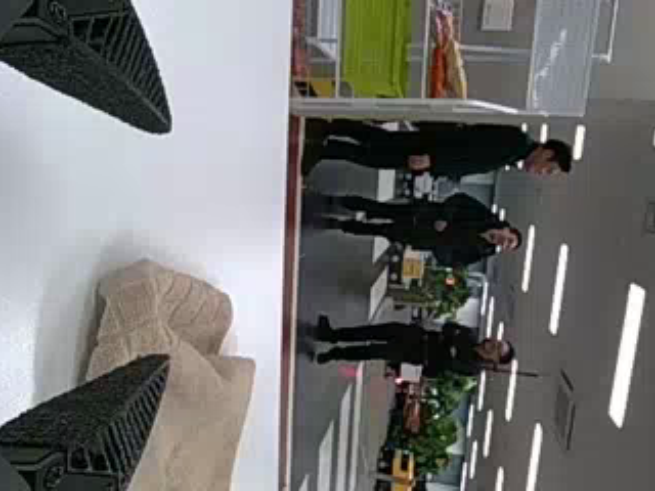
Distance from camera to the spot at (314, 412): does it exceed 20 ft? No.
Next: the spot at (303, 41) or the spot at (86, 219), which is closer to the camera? spot at (86, 219)
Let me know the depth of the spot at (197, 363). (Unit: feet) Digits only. 1.2
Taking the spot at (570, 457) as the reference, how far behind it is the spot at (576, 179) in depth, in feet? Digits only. 2.8
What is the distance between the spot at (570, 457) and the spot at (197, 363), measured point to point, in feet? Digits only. 18.7
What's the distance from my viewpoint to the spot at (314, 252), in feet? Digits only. 12.1
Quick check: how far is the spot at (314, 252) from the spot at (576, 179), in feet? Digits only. 13.2
